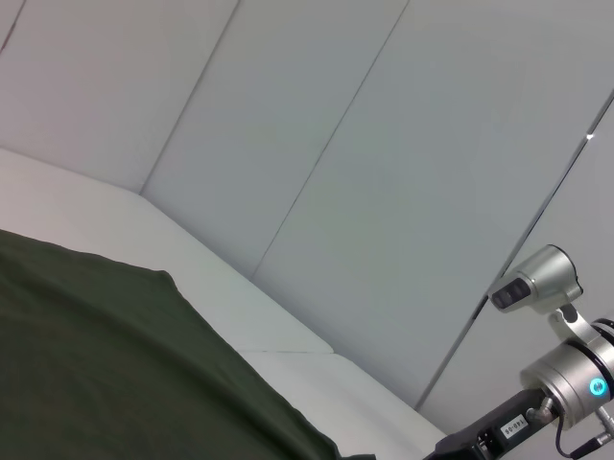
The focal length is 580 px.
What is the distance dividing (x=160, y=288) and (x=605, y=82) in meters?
0.685

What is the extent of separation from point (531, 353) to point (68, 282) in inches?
24.37

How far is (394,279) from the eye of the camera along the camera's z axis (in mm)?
946

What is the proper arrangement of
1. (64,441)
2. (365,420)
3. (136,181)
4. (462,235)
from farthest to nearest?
(136,181)
(462,235)
(365,420)
(64,441)

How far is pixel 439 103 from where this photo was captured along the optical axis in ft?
3.148

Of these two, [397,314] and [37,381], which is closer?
[37,381]

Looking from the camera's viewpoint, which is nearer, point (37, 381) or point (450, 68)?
point (37, 381)

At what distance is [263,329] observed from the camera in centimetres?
84.2

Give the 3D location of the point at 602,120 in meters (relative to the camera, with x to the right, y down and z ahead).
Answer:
(0.430, -0.163, 0.840)

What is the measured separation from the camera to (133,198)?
1159 mm

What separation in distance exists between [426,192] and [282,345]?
34.5cm

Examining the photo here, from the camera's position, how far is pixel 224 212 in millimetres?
1130

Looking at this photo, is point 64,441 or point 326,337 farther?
point 326,337

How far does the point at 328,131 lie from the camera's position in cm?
105.2

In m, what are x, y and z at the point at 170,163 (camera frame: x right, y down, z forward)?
(-0.267, -0.146, 1.195)

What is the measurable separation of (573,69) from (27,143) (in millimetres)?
875

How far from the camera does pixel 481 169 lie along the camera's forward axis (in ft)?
2.980

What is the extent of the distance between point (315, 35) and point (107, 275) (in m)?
0.640

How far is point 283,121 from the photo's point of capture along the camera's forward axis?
109.7cm

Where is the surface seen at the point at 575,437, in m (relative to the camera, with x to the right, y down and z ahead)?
(0.367, 0.273, 0.789)

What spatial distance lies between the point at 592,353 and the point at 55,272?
0.522 metres

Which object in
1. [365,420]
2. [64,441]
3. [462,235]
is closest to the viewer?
[64,441]

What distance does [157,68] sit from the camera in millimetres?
1101
